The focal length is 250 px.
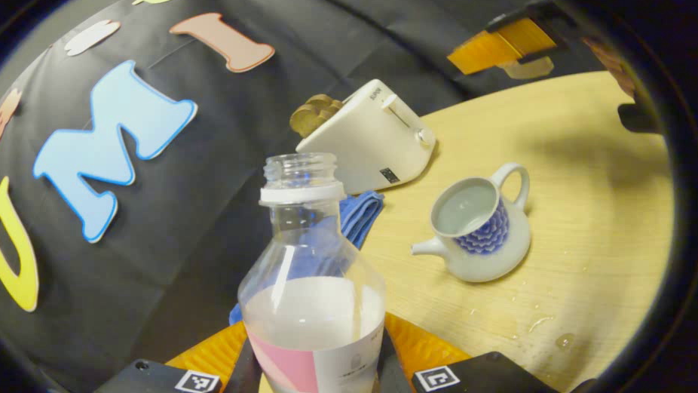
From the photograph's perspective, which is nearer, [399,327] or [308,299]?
[308,299]

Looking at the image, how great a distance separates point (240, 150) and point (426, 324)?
1.367 ft

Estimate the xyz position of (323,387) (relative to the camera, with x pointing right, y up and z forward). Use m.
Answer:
(-0.006, -0.091, 0.071)

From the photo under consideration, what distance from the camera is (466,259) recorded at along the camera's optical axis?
153mm

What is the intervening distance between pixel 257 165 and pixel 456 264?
37.8 cm

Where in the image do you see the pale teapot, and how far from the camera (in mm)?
(481, 225), 135 mm

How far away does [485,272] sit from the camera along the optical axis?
0.15 m

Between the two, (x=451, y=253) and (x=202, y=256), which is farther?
(x=202, y=256)

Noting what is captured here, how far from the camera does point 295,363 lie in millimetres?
69

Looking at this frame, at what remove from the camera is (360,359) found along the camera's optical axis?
0.253 ft

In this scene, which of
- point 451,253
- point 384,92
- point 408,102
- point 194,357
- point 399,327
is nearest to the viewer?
point 194,357

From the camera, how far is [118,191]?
0.948ft

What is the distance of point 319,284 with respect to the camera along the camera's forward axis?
0.261ft

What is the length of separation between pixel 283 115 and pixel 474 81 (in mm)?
512

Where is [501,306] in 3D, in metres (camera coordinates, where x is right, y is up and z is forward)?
(0.120, -0.089, 0.136)

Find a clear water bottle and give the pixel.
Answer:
[312,296]

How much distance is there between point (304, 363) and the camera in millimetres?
69

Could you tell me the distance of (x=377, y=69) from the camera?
0.51 meters

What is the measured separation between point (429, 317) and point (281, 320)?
150mm
